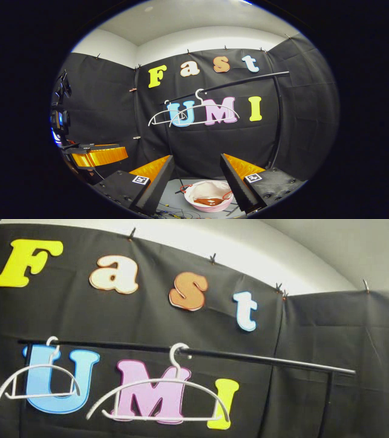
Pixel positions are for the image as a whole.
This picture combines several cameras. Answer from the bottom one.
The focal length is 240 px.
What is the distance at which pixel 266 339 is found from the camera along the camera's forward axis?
1.448 meters

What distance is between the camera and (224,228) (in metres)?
1.804

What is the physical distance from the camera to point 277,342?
1.484m

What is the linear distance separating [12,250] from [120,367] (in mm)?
906

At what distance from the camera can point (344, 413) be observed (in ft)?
3.050

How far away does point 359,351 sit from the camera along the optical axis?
3.396 ft

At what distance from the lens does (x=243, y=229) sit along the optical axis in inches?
74.12

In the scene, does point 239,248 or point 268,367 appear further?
point 239,248

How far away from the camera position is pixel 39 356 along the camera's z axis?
32.44 inches

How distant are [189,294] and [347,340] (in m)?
0.877

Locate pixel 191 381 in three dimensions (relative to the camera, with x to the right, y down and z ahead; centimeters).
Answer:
(-1.1, 29.0, 113.0)

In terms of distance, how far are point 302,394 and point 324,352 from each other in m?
0.282

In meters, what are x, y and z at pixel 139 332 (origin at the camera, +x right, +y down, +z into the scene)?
(-0.253, 0.018, 1.081)

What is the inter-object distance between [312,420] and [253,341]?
0.615 meters

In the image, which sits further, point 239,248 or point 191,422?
point 239,248

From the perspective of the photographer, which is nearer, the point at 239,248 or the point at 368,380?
the point at 368,380

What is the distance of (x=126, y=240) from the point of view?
46.71 inches
